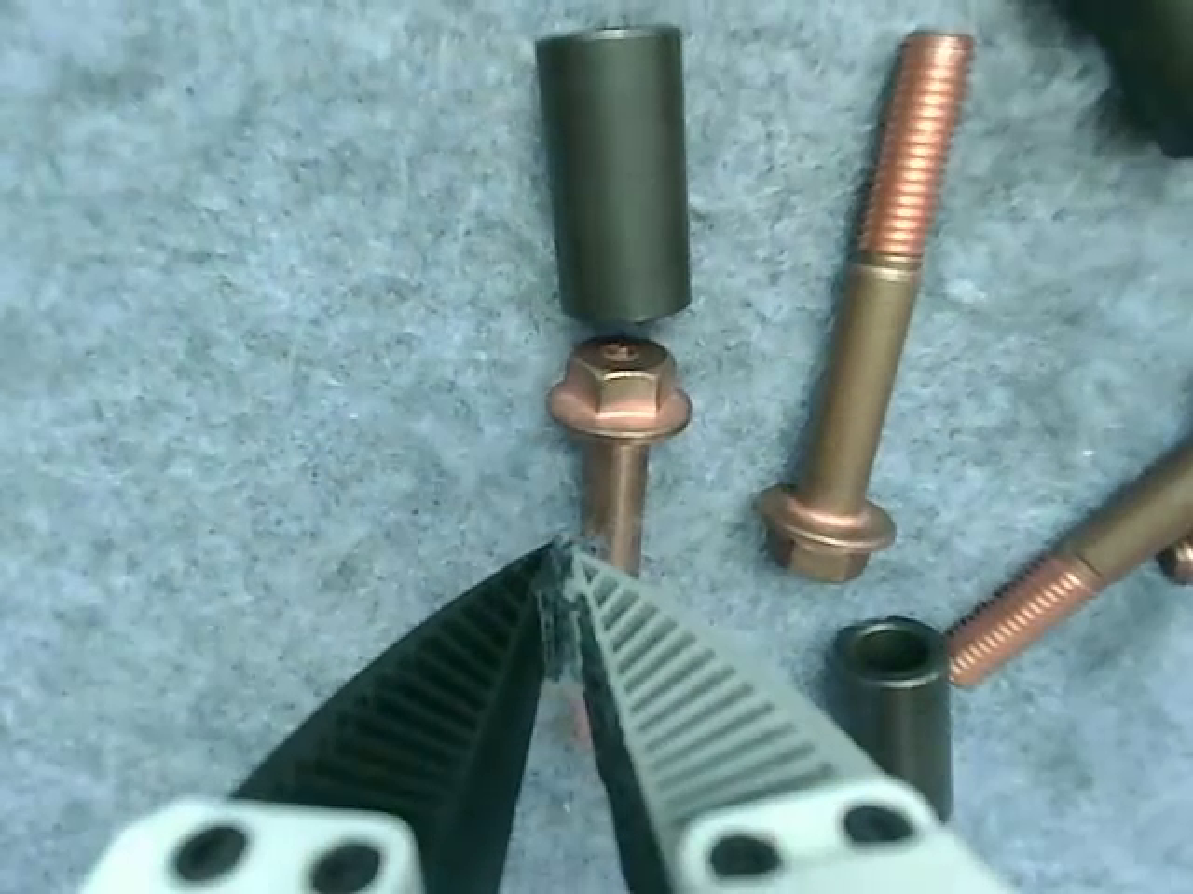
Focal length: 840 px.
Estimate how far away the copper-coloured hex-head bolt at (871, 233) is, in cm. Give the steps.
Actual size ≈ 7.2 cm
Opposite edges: (816, 578), (902, 46)
Size in the image = √((902 − 816)² + (578 − 46)²) = 539 px
Distance = focal length × actual size / size in the image = 840 × 7.2 / 539 = 11.2 cm
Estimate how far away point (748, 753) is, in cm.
8.6
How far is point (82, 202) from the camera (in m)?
0.12
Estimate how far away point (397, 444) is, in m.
0.13
